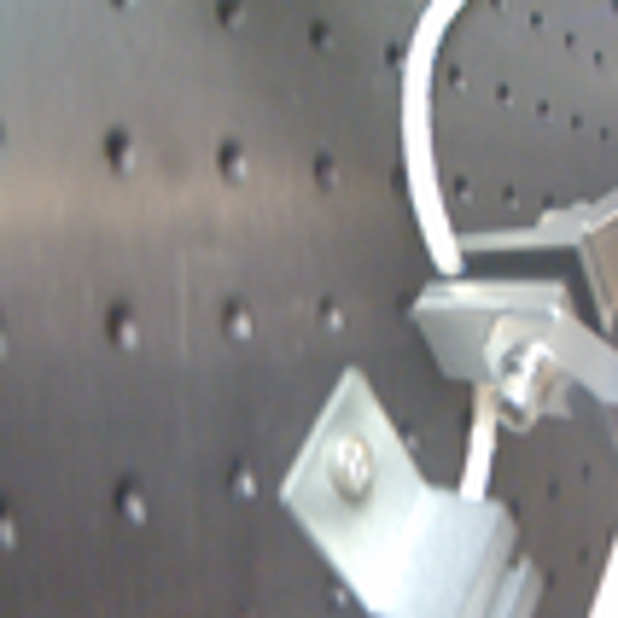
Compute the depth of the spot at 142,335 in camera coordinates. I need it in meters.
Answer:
Approx. 0.115 meters.
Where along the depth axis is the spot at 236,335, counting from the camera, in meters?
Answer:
Approx. 0.131 meters.
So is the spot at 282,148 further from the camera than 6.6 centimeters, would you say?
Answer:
Yes.
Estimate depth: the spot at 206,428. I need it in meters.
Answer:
Approx. 0.123 meters.
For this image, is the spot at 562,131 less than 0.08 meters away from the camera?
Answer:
No.
